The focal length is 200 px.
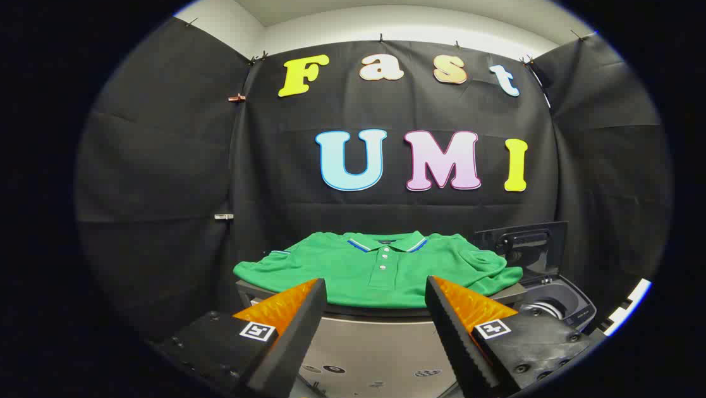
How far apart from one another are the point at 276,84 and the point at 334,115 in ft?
1.480

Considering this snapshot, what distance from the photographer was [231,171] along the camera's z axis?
90.3cm

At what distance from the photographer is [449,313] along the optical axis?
3.23 inches

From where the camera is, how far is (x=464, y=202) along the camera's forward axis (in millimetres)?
847

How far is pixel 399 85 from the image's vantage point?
851 millimetres

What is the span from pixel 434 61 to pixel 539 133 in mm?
784

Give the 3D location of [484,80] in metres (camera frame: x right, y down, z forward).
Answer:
(0.722, -0.777, 0.776)

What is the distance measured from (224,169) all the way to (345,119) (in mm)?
669

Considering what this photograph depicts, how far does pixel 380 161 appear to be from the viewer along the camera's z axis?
88.9 centimetres

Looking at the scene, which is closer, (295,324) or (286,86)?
(295,324)

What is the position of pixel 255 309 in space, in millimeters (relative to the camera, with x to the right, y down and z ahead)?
(-59, 72, 89)

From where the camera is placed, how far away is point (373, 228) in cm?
91.2

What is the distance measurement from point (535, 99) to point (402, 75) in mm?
892

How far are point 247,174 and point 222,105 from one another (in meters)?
0.451

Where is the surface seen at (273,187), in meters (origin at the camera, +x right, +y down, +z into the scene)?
(-0.387, -0.060, 0.931)

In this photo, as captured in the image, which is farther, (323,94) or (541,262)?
(323,94)

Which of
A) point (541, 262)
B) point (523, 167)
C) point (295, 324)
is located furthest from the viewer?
point (523, 167)

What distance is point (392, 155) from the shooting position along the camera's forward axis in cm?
88.4

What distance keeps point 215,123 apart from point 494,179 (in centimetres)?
141.2

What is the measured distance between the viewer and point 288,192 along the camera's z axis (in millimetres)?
928

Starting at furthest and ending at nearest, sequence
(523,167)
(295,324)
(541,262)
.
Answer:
(523,167) > (541,262) > (295,324)

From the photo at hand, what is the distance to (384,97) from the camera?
0.866m

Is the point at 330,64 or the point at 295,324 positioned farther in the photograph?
the point at 330,64
